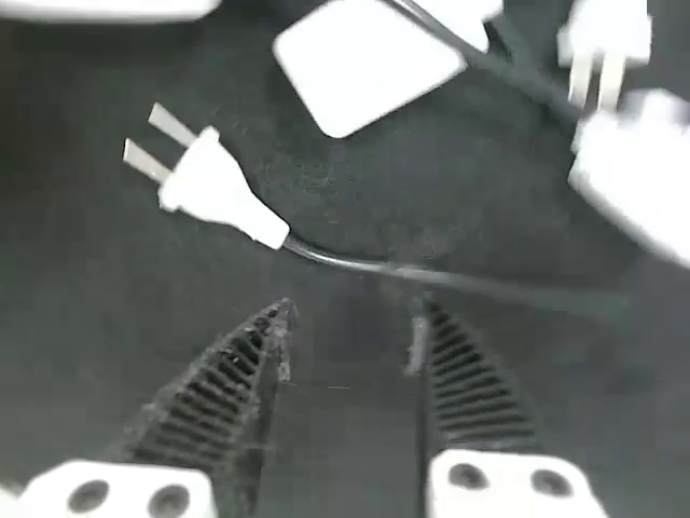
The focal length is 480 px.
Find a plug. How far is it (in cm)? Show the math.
Position in the image: (207, 186)
Endpoints: (173, 211), (236, 160)
Size in pixels = √((236 - 173)² + (211 - 160)²) = 81 px
Physical size ≈ 2.8 cm
Depth = focal length × physical size / size in pixels = 480 × 2.8 / 81 = 16.6 cm
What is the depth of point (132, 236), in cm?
16.5
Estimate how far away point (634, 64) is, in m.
0.15
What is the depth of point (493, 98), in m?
0.15
